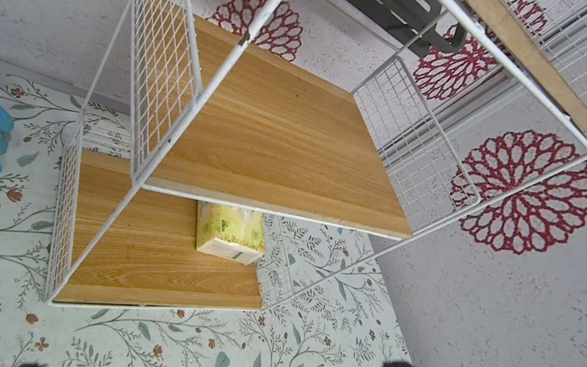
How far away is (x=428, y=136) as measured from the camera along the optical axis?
33.06 inches

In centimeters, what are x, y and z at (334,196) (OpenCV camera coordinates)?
(3.3, 1.1, 33.0)

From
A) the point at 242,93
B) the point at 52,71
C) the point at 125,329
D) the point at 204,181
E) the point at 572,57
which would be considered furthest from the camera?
the point at 572,57

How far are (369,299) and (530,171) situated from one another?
0.359 m

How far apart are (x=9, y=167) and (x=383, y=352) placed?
67.0 cm

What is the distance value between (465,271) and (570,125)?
1.848 feet

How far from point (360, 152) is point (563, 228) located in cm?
46.4

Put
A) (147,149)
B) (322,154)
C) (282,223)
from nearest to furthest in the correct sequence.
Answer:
(147,149) < (322,154) < (282,223)

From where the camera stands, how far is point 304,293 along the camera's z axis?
2.046ft

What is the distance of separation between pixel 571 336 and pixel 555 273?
0.088 metres

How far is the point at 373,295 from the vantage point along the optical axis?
0.760 m

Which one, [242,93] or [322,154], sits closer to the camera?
[242,93]

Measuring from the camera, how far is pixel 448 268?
790mm

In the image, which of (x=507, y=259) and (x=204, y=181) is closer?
(x=204, y=181)

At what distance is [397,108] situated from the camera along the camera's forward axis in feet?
2.462

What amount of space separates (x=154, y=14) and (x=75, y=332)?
30.9cm

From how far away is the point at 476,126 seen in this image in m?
0.813

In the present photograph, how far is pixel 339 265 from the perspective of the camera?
2.364 ft

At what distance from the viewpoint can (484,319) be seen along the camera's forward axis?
73.0 centimetres

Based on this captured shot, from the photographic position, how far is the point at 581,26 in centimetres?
69.2

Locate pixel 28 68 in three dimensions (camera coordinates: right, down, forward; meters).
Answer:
(-0.396, -0.162, 0.463)

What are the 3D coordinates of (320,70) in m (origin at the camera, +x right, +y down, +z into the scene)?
(0.040, -0.187, 0.643)

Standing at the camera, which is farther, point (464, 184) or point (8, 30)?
point (464, 184)
